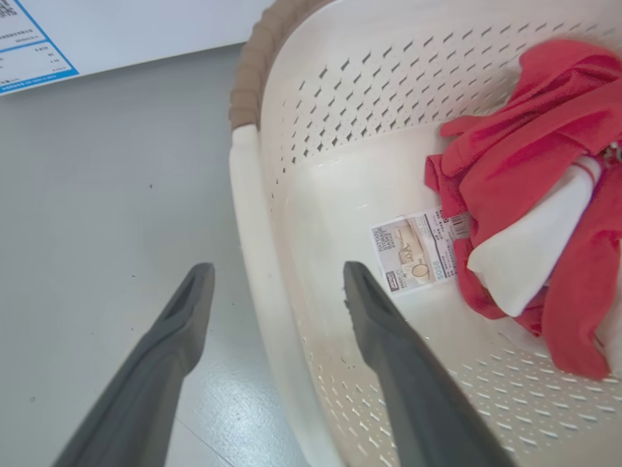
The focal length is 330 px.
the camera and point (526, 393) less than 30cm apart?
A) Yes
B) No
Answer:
A
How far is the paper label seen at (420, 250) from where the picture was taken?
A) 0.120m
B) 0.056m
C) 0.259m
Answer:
C
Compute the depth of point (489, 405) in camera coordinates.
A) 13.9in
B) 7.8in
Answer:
B
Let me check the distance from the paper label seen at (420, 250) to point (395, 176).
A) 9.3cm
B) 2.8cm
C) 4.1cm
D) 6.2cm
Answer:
D
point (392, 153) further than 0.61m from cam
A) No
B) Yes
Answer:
A
